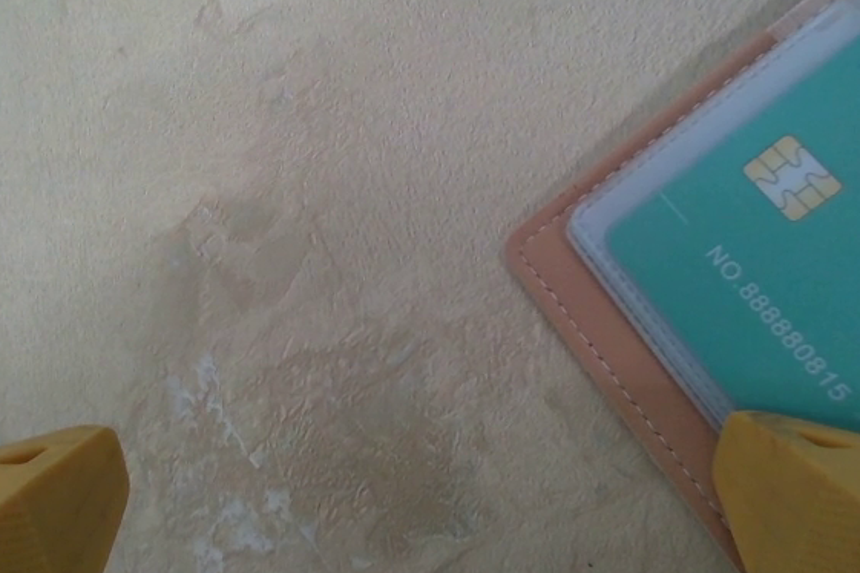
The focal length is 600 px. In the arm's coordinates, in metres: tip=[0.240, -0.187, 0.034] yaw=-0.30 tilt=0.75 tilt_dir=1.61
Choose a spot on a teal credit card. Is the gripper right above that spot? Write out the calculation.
Teal credit card: at (764, 253)
Spot straight below the gripper: (446, 433)
Error right in the image: about 0.055 m
Error up in the image: about 0.029 m
Image right, in the arm's axes = (cos(yaw), sin(yaw)) = (cos(-0.30), sin(-0.30)) = (0.955, -0.296)
Image up, in the arm's axes = (-sin(yaw), cos(yaw)) = (0.296, 0.955)
Move = error right * image right + error up * image up = 0.055 * (0.955, -0.296) + 0.029 * (0.296, 0.955) = (0.061, 0.011) m
Goal = tip + move = (0.240, -0.187) + (0.061, 0.011) = (0.301, -0.176) m
Distance to move = sqrt(0.061^2 + 0.011^2) = 0.062 m
Lined up (within 0.02 m)? 0.062 >= 0.02, so no
